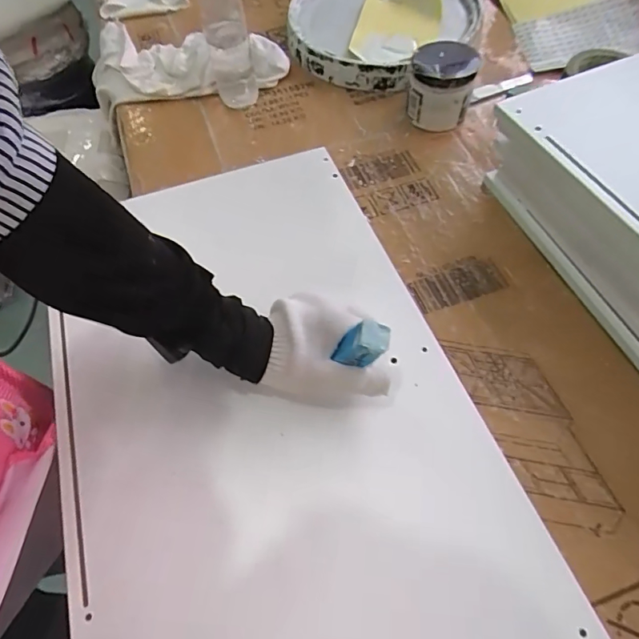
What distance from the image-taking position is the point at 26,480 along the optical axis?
0.374m

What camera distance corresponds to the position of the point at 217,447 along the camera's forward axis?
400 millimetres

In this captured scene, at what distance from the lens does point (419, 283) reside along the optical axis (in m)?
0.482

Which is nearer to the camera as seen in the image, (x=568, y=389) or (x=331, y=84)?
(x=568, y=389)

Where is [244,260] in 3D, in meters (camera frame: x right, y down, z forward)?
(-0.097, -0.076, 0.592)

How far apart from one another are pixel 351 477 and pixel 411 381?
0.099 m

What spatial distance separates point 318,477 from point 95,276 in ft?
0.762

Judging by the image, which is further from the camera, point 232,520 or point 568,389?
point 568,389

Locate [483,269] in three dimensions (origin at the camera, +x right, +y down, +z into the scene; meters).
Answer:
(0.173, -0.053, 0.485)

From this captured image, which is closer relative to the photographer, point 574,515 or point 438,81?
point 574,515

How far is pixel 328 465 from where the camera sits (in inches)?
15.19

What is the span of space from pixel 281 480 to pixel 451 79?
18.35 inches

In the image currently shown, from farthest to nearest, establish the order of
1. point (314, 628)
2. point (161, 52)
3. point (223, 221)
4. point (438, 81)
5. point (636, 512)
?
1. point (161, 52)
2. point (223, 221)
3. point (438, 81)
4. point (636, 512)
5. point (314, 628)

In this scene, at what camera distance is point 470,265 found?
48.9cm

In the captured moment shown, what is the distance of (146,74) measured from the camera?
638 mm

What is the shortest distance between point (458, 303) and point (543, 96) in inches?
9.39

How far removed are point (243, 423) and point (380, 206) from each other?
0.955 feet

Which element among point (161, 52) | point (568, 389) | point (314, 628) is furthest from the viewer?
point (161, 52)

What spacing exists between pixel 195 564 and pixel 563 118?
0.576 m

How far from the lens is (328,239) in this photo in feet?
1.843

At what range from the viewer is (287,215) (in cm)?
56.6

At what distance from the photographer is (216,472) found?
0.392 meters

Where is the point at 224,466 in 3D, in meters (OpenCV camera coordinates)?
(-0.081, 0.126, 0.393)
